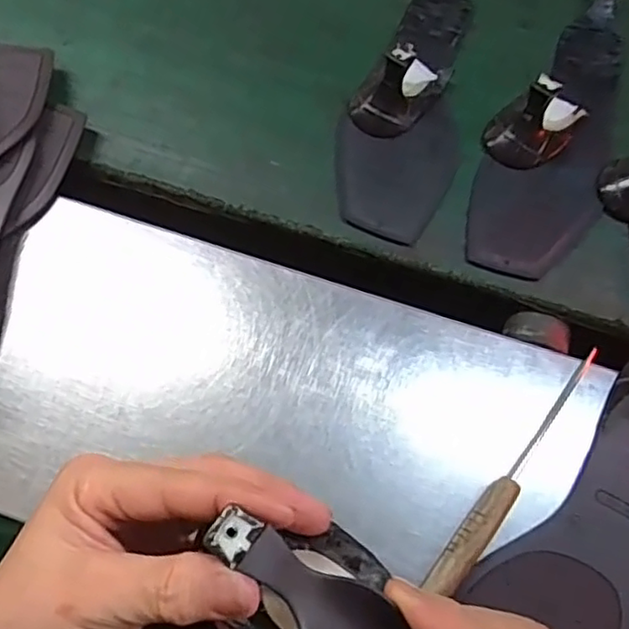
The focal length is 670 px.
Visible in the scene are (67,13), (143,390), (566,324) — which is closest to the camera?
(143,390)

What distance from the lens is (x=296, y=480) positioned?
1.272 feet

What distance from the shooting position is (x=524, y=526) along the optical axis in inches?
14.88

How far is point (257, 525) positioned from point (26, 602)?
0.087m

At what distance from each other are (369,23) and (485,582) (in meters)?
0.418

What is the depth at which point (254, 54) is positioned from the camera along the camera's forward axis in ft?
1.720

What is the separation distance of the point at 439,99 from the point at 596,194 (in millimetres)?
134

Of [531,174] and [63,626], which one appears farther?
[531,174]

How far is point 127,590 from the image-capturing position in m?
0.221

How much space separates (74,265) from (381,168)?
0.731ft

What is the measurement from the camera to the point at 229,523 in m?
0.221

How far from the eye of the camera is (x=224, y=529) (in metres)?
0.220

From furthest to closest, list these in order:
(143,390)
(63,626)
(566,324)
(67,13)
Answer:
1. (67,13)
2. (566,324)
3. (143,390)
4. (63,626)

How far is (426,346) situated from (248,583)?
0.234 m

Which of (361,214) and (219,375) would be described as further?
(361,214)

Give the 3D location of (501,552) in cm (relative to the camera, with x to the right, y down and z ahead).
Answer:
(10.4, 13.3, 37.2)

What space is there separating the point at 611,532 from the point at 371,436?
14.1 centimetres

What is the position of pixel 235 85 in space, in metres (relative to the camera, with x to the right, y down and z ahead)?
(-0.061, -0.176, 0.510)

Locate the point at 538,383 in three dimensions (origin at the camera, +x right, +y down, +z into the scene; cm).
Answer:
(13.7, 4.2, 40.7)

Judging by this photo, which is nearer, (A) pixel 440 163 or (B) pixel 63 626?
(B) pixel 63 626

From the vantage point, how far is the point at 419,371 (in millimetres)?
411

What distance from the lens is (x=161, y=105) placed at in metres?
0.503

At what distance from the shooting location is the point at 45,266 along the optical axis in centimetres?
44.1
